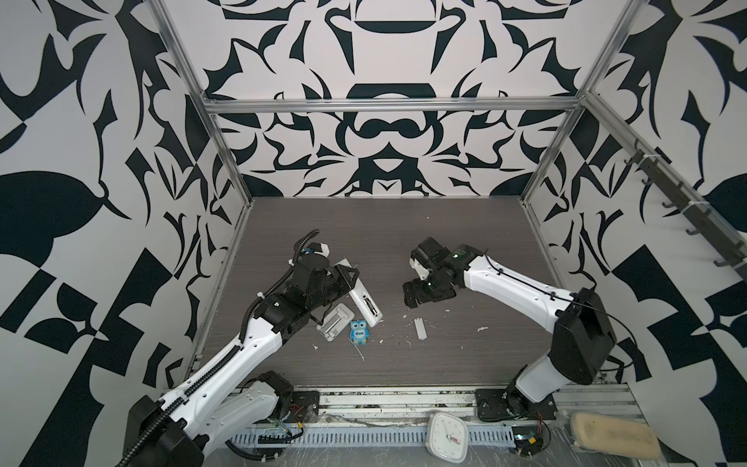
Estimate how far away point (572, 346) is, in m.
0.438
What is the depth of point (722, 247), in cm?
54.8
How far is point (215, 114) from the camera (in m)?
0.976
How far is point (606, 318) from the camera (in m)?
0.467
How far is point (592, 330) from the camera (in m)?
0.480
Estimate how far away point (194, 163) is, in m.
0.931
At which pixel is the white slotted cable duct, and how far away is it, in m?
(391, 436), 0.715 m
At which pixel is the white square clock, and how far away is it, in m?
(447, 437), 0.682 m
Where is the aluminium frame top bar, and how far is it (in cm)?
(209, 104), 93.6 cm
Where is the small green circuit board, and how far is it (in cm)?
(528, 440), 71.0 cm
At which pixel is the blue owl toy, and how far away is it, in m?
(359, 332), 0.857 m
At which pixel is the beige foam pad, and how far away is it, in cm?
(598, 432), 67.8 cm
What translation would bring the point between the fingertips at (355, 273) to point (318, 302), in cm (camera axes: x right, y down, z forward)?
-6.7, 3.8, -15.9
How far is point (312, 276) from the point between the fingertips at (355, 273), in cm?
21.6
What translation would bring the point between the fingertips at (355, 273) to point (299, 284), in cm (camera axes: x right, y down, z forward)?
-9.3, -1.0, -21.0
